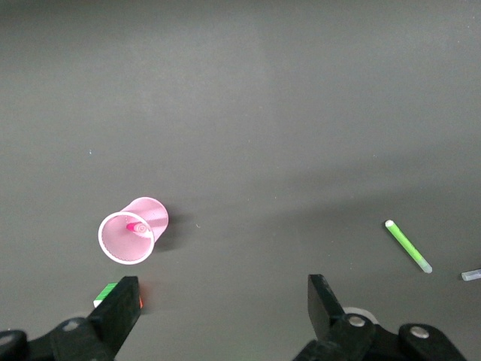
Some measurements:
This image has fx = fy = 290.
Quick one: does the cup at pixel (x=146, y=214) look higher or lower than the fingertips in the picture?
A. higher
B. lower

A. higher

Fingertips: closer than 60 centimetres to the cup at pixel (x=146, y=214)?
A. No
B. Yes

B. Yes

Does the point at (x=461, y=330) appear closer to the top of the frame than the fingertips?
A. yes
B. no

B. no

